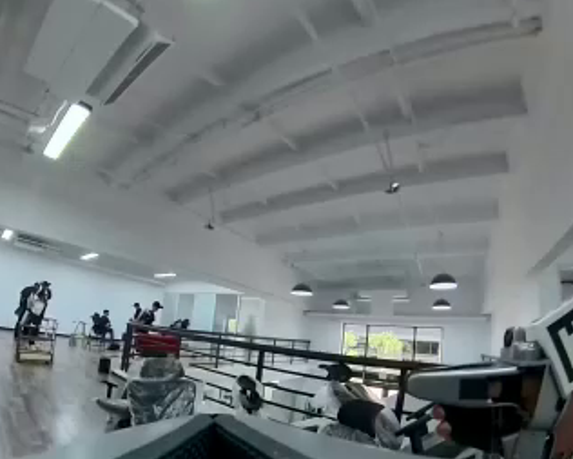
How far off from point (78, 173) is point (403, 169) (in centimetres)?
499.8

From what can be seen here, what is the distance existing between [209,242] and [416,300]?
15.708 ft

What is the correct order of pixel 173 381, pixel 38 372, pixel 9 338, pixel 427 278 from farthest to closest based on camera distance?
1. pixel 427 278
2. pixel 9 338
3. pixel 38 372
4. pixel 173 381

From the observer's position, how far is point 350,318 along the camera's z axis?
20.248 ft

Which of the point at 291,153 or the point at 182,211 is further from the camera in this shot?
the point at 182,211

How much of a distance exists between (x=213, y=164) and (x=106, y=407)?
3535mm

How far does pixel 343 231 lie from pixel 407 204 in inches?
52.37

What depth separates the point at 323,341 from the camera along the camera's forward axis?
595.3 centimetres

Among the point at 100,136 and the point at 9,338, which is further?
the point at 9,338

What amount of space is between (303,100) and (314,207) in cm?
267.3

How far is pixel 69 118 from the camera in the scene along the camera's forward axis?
77.13 inches

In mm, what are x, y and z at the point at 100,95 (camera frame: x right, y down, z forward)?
(-1367, -1137, 1783)

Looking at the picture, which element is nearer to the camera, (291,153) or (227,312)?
(291,153)

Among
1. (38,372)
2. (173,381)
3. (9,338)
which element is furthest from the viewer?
(9,338)

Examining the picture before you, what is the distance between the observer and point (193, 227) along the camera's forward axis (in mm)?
5330

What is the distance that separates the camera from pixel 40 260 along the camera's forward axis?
4.407 meters

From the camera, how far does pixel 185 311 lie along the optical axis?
17.269ft

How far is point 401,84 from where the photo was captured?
110.00 inches

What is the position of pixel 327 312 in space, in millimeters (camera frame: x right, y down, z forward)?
(962, 1832, 6093)

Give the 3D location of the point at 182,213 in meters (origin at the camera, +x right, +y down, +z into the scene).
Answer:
(-2.017, -0.371, 5.172)

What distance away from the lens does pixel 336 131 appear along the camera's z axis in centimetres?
358.2

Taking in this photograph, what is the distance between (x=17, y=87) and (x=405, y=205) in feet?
18.964

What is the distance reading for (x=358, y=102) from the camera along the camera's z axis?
10.122ft
